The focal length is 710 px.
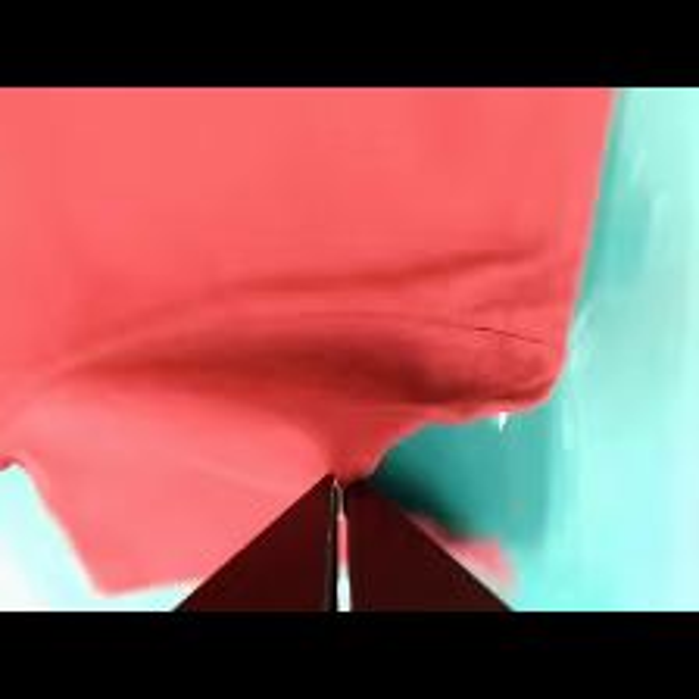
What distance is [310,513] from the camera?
0.142m

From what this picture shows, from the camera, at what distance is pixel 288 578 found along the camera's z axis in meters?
0.114

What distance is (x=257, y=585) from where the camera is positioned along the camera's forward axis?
0.365 ft

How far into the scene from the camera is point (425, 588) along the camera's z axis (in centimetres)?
11.0

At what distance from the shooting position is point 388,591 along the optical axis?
0.115 m

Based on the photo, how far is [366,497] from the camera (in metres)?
0.153

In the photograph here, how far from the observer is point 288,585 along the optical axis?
0.366ft

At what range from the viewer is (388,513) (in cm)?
14.2
